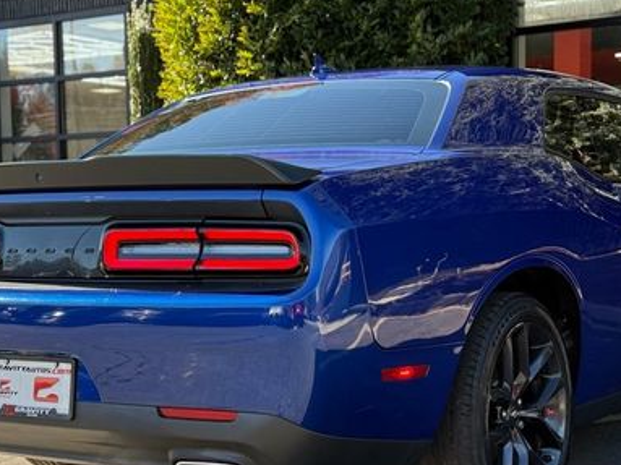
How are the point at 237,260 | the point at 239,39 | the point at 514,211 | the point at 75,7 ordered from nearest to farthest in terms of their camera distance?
the point at 237,260, the point at 514,211, the point at 239,39, the point at 75,7

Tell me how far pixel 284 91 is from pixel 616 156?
1328 millimetres

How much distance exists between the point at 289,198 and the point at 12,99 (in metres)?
13.6

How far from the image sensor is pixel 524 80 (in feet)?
13.4

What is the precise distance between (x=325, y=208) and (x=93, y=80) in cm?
1244

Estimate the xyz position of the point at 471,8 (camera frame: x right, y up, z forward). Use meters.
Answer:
(1.42, 1.98, 9.85)

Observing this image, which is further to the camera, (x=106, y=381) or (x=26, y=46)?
(x=26, y=46)

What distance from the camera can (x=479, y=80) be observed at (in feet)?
12.8

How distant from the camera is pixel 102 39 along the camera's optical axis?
1459 centimetres

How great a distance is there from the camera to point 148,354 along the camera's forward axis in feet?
9.39

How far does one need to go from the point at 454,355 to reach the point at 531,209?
25.5 inches

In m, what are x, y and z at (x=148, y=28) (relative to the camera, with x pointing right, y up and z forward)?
(-1.89, 2.38, 13.05)

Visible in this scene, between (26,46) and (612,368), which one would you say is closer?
(612,368)

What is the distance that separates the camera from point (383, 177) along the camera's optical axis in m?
3.05

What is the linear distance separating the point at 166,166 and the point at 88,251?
13.0 inches

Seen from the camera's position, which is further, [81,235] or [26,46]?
[26,46]

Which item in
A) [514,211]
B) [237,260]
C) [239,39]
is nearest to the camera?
[237,260]

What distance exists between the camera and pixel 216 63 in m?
9.62

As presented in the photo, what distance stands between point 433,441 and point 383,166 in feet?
2.61

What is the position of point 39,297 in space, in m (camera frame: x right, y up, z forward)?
(-0.74, -0.18, 3.03)

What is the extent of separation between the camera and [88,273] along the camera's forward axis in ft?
9.92

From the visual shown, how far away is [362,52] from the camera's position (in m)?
9.62

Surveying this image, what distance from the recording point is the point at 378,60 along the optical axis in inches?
378
